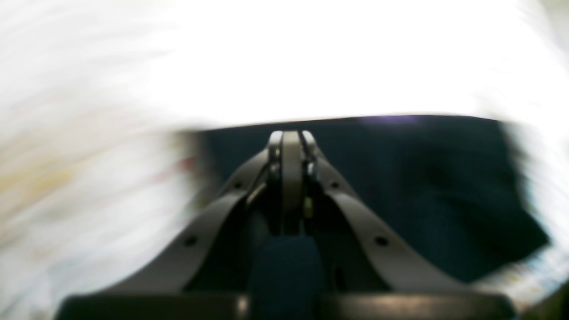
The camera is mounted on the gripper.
Operator: quick q: the spot at pixel x=492, y=139 under 400 mm from the cam?
Robot: Yep
Operator: Estimate the camera's range to the spot at pixel x=40, y=289. Answer in millimetres. Leave out the unit.
Robot: 156
Operator: Which object lies further away from the lens, the spot at pixel x=55, y=106 or the spot at pixel x=270, y=16?
Robot: spot at pixel x=270, y=16
Operator: Tell me the distance between the spot at pixel x=55, y=106 and the spot at pixel x=270, y=16. Answer in millimetres. Leave out the unit.
Robot: 184
Operator: the depth at the spot at pixel x=114, y=174? Answer in millimetres. Leave out the unit.
Robot: 174
Operator: I want to know how far the spot at pixel x=114, y=174 is from the spot at pixel x=492, y=139. Answer in millimetres. Leave out the unit.
Robot: 367
Operator: From the spot at pixel x=522, y=32, how far is the spot at pixel x=508, y=34? Answer in millimetres. Leave out the unit.
Robot: 28
